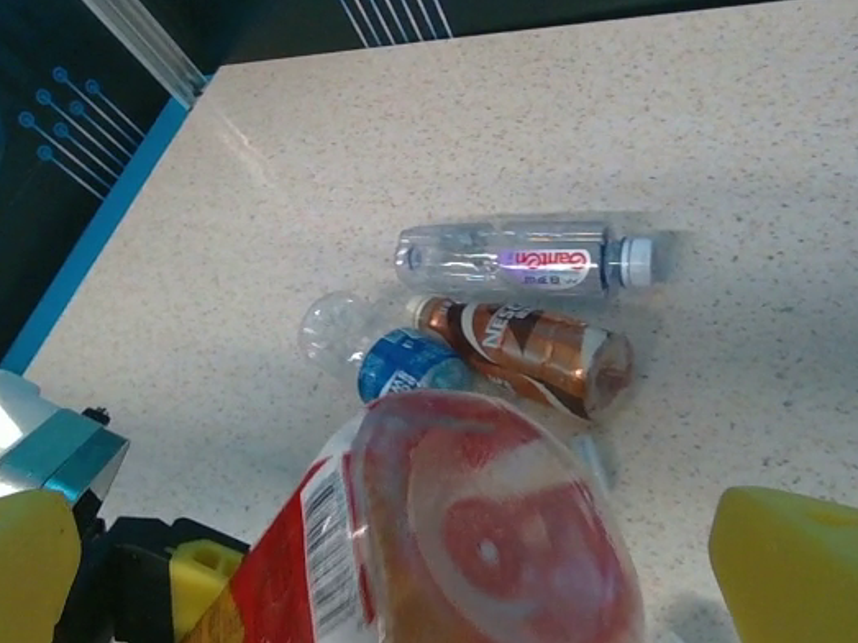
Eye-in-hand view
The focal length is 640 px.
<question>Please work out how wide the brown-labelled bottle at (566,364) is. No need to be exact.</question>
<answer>5 centimeters</answer>
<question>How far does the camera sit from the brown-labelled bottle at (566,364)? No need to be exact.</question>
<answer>37 centimeters</answer>
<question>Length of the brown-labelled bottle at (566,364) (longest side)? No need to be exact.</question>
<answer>16 centimeters</answer>
